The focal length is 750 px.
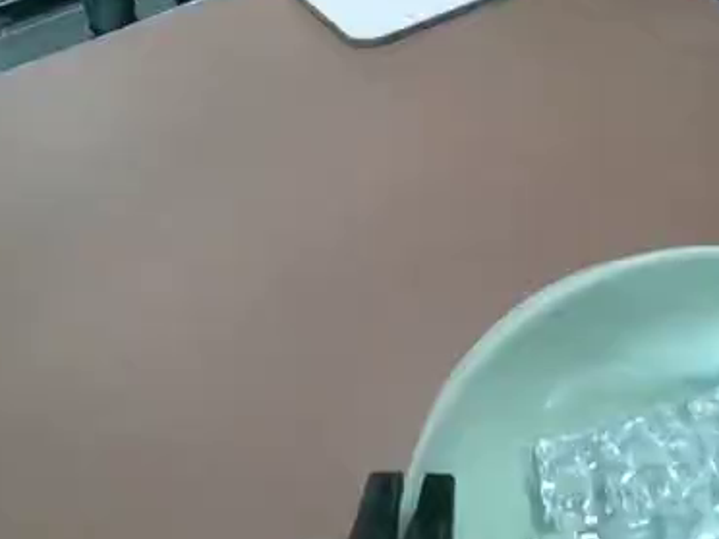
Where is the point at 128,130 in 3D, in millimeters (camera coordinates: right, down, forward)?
(-251, -153, 861)

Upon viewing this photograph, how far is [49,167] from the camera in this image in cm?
83.7

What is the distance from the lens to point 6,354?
615 mm

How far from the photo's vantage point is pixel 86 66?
3.394 feet

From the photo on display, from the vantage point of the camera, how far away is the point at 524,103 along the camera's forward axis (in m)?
0.708

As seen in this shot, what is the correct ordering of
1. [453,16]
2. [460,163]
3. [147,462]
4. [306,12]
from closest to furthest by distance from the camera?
[147,462], [460,163], [453,16], [306,12]

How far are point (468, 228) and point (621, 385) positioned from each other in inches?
16.50

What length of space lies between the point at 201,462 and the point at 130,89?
59.6cm

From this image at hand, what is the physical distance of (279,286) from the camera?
0.593 m

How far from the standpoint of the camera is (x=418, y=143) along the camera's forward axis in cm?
69.6

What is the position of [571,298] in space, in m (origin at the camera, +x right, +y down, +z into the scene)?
(0.044, 0.006, 0.154)

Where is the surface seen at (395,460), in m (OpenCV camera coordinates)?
(0.022, 0.114, 0.446)

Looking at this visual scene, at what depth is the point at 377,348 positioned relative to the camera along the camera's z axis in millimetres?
516

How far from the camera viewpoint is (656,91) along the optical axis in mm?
668

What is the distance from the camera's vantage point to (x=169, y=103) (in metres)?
0.889

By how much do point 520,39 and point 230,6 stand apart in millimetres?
461

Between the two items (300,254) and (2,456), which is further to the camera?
(300,254)

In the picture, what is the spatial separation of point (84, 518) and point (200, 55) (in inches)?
25.81

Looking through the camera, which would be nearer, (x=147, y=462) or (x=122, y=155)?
(x=147, y=462)

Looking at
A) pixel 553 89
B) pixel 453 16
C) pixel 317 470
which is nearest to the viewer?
pixel 317 470

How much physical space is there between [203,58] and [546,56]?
1.428 ft

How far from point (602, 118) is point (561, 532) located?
21.58 inches

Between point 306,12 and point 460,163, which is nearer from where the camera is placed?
point 460,163
